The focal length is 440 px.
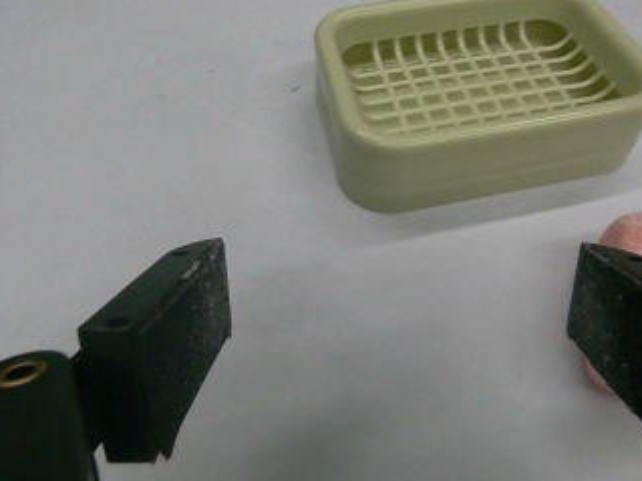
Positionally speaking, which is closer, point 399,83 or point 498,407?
point 498,407

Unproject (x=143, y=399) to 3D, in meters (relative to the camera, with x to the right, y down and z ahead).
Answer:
(-0.026, 0.024, 0.066)

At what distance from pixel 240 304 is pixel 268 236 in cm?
2.8

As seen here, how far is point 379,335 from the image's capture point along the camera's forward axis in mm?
138

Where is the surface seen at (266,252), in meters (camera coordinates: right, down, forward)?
(-0.019, 0.004, 0.158)

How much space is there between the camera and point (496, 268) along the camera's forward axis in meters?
0.148

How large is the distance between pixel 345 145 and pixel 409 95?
4.4cm

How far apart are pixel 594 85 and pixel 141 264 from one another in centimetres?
18.9

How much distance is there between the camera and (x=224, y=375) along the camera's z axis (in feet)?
0.443

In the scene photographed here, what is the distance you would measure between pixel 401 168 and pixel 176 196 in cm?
8.8

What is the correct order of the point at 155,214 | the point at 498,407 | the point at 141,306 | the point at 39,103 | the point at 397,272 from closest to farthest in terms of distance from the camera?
the point at 141,306 < the point at 498,407 < the point at 397,272 < the point at 155,214 < the point at 39,103

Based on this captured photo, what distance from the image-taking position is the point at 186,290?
77 millimetres

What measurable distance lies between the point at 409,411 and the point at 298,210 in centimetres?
8.1

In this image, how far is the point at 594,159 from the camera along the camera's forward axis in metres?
0.158

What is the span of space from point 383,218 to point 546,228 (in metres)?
0.060

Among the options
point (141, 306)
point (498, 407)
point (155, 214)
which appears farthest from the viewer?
point (155, 214)

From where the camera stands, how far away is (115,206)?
0.173 metres

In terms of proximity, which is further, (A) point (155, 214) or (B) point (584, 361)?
(A) point (155, 214)

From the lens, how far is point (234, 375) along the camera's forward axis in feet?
0.443

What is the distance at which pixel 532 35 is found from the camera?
0.191 meters

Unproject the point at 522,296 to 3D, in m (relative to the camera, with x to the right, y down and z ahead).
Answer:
(0.068, 0.019, 0.142)

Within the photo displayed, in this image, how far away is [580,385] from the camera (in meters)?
0.125

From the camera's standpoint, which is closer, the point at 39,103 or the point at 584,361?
the point at 584,361
